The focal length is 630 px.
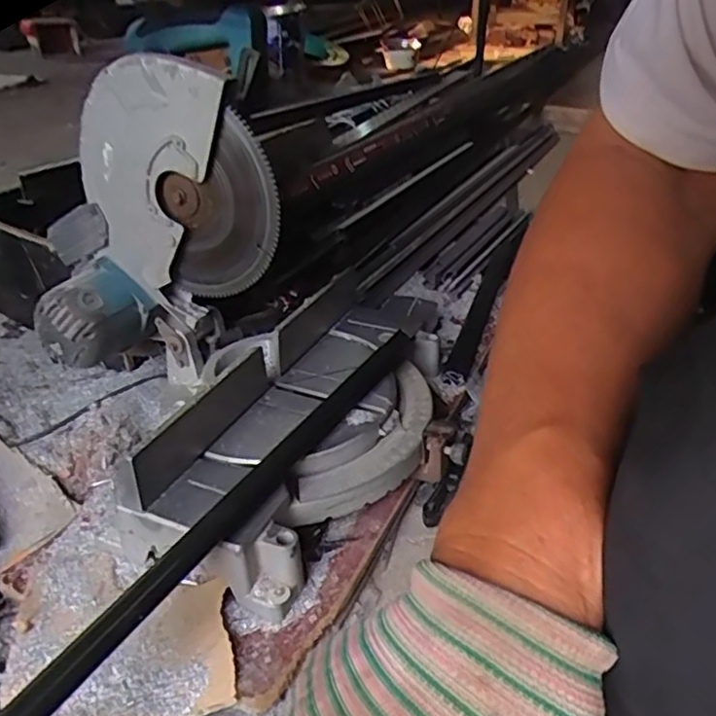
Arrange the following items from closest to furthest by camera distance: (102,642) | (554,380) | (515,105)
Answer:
(554,380)
(102,642)
(515,105)

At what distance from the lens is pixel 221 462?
25.97 inches

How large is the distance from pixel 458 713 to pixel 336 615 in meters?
0.443

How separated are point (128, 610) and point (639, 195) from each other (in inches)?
17.31

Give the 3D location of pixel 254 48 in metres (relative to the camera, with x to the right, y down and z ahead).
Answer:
(-0.111, -0.331, 0.676)

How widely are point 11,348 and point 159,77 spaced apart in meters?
0.614

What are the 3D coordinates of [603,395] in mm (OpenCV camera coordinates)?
(91, 14, 234)

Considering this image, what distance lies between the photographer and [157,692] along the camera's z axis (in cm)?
52.7

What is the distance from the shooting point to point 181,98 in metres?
0.635

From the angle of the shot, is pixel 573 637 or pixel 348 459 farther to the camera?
pixel 348 459

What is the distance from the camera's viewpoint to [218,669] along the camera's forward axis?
535 millimetres

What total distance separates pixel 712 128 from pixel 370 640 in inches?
9.63

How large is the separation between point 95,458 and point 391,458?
1.212 feet

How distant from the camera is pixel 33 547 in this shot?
676mm

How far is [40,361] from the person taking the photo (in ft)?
3.299

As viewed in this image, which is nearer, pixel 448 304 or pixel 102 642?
pixel 102 642

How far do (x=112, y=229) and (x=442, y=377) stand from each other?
18.68 inches

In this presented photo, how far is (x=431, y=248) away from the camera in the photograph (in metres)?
1.333

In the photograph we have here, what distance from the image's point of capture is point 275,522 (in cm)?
60.5

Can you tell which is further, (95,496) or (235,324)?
(235,324)

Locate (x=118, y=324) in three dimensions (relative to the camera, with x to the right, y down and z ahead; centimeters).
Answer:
(-28.1, -3.9, 74.6)

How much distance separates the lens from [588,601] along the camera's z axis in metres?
0.193

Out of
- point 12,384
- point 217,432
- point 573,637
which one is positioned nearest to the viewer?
point 573,637
